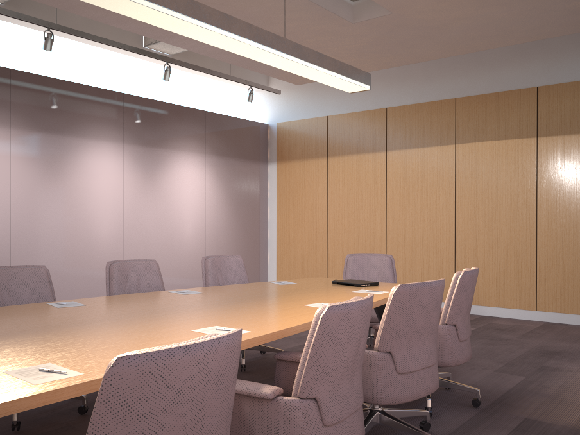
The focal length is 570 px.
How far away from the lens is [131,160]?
25.8 feet

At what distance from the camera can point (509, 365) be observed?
5.08 m

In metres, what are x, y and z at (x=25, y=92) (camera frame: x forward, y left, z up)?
(6.67, 3.12, 1.48)

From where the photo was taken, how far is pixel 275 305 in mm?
3486

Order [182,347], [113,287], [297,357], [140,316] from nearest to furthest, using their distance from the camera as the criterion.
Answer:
[182,347] < [297,357] < [140,316] < [113,287]

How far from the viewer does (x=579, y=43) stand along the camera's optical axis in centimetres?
719

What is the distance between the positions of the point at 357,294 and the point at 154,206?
482 cm

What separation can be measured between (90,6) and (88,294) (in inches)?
152

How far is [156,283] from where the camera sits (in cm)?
469

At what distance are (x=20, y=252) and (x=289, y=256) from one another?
4.58m

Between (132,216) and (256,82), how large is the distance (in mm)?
3561

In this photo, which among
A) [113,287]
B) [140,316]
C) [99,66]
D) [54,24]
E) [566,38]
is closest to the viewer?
[140,316]

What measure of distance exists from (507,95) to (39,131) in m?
6.02

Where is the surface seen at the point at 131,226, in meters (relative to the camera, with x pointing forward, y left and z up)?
(7.86, 2.20, -0.13)

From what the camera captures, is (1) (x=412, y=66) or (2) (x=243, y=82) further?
(1) (x=412, y=66)

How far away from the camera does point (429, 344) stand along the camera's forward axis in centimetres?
312

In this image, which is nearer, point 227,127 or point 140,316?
point 140,316

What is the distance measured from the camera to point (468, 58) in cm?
804

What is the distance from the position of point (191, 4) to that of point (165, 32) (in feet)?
7.84

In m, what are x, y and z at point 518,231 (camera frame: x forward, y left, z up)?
(7.59, -3.02, -0.18)

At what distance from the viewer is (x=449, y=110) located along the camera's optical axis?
8187mm

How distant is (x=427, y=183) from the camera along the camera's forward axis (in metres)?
8.37

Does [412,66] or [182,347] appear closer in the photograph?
[182,347]
